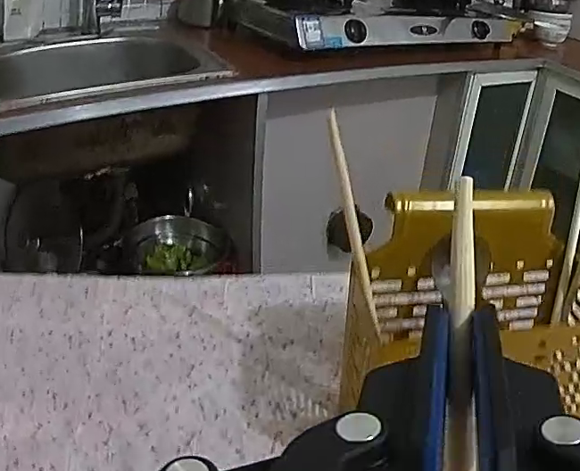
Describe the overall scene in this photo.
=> The photo shows a kitchen with a metal sink and a gas stove on a brown counter in the background. In front is a surface with a pale, pink-patterned covering and a yellow perforated holder. A black and blue gripper holds a light wooden stick near the holder.
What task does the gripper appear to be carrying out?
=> Handling chopsticks at a utensil holder
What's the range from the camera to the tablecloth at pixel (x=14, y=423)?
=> 339 mm, roughly.
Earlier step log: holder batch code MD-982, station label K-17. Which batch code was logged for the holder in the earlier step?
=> The logged batch code for the holder was MD-982.
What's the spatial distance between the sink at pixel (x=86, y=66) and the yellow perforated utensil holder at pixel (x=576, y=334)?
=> It comes to 1137 mm.
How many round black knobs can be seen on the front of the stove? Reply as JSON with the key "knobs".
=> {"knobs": 2}
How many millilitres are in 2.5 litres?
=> 2500 millilitres
